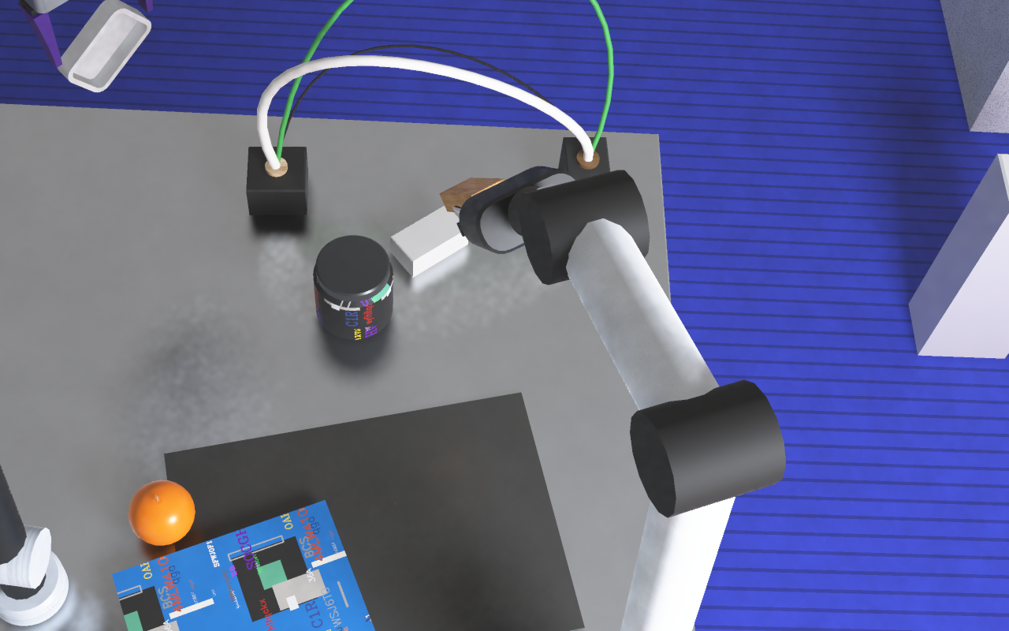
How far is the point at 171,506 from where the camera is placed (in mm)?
1409

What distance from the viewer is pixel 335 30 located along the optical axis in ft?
9.837

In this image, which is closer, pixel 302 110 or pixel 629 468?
pixel 629 468

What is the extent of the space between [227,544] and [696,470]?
70.9 cm

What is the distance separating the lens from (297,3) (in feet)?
9.947

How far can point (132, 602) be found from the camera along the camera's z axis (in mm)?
1396

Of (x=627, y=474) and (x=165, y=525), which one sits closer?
(x=165, y=525)

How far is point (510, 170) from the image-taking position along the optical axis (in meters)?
1.745

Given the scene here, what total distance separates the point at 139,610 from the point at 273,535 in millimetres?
151

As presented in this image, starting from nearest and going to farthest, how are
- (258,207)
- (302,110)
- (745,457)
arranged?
(745,457) < (258,207) < (302,110)

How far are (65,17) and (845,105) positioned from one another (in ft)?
5.512

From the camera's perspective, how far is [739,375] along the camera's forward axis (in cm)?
261.3

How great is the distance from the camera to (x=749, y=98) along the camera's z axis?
2.979 metres

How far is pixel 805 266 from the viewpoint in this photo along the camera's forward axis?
2.756m

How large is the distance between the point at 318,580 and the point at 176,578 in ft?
0.473

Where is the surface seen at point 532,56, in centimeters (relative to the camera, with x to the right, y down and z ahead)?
(6.0, -55.9, 299.9)

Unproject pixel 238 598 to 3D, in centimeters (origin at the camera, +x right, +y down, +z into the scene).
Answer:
(-26.9, 28.6, 140.5)
